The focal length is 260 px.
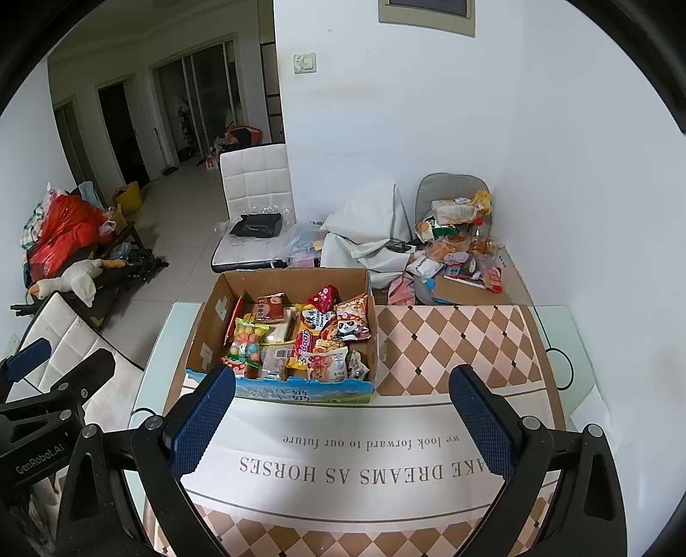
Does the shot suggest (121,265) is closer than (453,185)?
No

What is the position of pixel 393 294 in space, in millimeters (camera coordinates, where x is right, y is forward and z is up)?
(228, 1094, -17)

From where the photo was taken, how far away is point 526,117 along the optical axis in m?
0.66

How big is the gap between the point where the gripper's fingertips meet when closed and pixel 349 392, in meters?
0.30

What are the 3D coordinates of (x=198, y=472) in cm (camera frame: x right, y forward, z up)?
(-26.5, 35.8, -34.2)

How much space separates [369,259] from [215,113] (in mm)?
3744

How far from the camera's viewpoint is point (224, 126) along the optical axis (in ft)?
10.43

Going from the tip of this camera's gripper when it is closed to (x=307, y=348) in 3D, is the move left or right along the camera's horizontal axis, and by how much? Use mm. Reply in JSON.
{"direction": "left", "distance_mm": 62}

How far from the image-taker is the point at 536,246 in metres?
0.77

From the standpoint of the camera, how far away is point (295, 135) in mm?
971

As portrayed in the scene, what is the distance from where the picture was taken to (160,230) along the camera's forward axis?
217.0cm

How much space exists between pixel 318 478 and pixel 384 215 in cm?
100.6

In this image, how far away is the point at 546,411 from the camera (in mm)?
397

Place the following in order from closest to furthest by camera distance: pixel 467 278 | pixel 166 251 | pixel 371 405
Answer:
1. pixel 371 405
2. pixel 467 278
3. pixel 166 251

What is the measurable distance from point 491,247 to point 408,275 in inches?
16.18

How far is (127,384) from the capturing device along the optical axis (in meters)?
0.74

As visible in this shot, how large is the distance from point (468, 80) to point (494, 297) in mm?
893

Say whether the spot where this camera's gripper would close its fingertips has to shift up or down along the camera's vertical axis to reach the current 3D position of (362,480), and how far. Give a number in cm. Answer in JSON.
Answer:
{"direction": "down", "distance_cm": 28.6}

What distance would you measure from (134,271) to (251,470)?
1.83 metres

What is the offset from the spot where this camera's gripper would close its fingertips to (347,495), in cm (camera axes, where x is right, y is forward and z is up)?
(1.2, 21.7, -30.8)

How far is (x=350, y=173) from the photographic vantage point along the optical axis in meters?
1.09

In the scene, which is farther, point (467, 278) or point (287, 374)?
point (467, 278)

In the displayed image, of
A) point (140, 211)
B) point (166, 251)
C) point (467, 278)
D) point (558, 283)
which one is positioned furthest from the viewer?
point (140, 211)

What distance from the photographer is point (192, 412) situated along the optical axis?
7.4 centimetres

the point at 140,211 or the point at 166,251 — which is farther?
the point at 140,211

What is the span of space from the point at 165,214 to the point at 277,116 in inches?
78.82

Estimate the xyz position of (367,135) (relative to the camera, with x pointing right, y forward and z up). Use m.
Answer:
(0.115, 0.954, 0.638)
